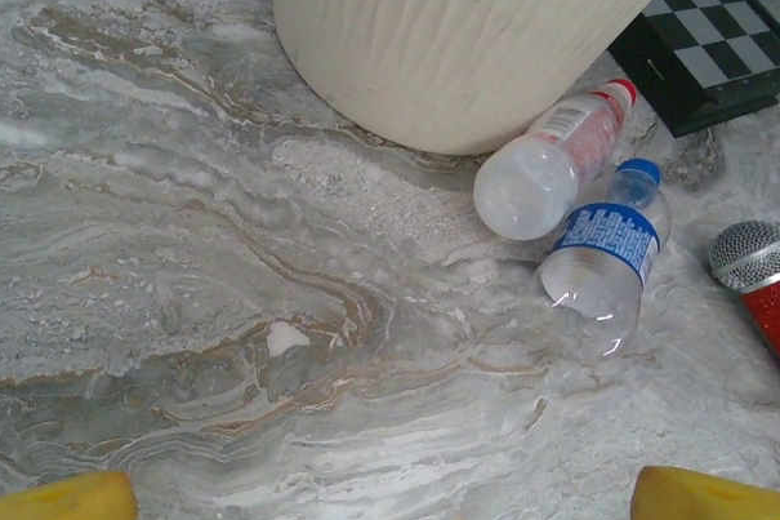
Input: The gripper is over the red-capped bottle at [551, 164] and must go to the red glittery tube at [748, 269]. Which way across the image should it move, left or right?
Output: right
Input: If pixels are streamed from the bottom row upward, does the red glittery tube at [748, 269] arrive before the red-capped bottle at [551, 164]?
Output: yes
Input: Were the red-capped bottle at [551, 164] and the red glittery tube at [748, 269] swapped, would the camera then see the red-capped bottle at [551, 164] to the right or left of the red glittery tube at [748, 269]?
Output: right
